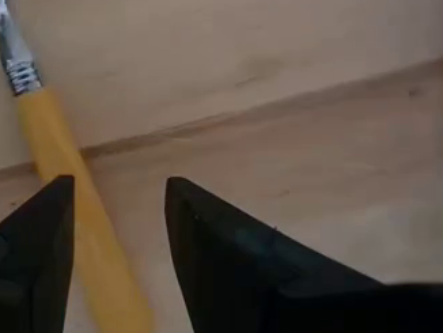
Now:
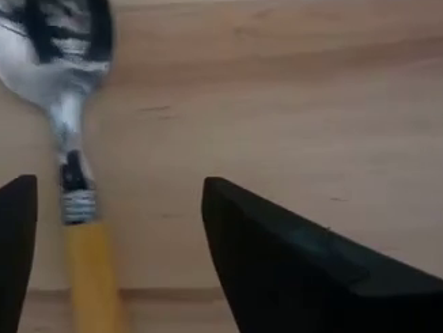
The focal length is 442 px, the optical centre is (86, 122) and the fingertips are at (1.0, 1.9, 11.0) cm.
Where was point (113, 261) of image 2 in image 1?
[67, 124]
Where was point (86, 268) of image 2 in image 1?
[42, 134]
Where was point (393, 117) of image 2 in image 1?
out of view
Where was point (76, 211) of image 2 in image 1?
[21, 81]
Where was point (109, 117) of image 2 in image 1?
out of view
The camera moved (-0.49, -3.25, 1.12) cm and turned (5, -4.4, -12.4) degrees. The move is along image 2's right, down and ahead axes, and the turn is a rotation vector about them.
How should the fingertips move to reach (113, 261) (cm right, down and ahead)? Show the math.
Same point in image 1: (67, 124)
Lens distortion: small
Without the rotation = (67, 124) rotated by (-5, 4.4, 12.4) degrees = (97, 162)
Shift in y = 162 - 261 = -99 px
Pixels from centre = 162 - 122 = 40 px
Depth = (focal length * move down - pixels from centre * move ahead) / shift = (442 * (-3.25) - 40 * 1.12) / (-99) = (-1436.5 - 44.8) / (-99) = -1481.3 / (-99) = 15.0 cm
Right of the camera = (x - centre x) * depth / focal length = (113 - 86) * 15.0 / 442 = 0.9 cm
Down from the camera = (y - centre y) * depth / focal length = (261 - 122) * 15.0 / 442 = 4.7 cm
Offset = (right, down, depth) - fingertips = (0.9, 4.7, 15.0) - (1.0, 1.9, 11.0) = (-0.1, 2.8, 4.0) cm
Between the fingers? no
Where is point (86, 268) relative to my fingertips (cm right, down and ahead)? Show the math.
Same point in image 1: (42, 134)
Lens distortion: small
Without the rotation = (42, 134) rotated by (-5, 4.4, 12.4) degrees = (70, 166)
Shift in y = 166 - 268 = -102 px
Pixels from centre = 166 - 122 = 44 px
Depth = (focal length * move down - pixels from centre * move ahead) / shift = (442 * (-3.25) - 44 * 1.12) / (-102) = (-1436.5 - 49.28) / (-102) = -1485.78 / (-102) = 14.6 cm
Right of the camera = (x - centre x) * depth / focal length = (86 - 86) * 14.6 / 442 = 0.0 cm
Down from the camera = (y - centre y) * depth / focal length = (268 - 122) * 14.6 / 442 = 4.8 cm
Offset = (right, down, depth) - fingertips = (0.0, 4.8, 14.6) - (1.0, 1.9, 11.0) = (-1.0, 2.9, 3.6) cm
Between the fingers? no
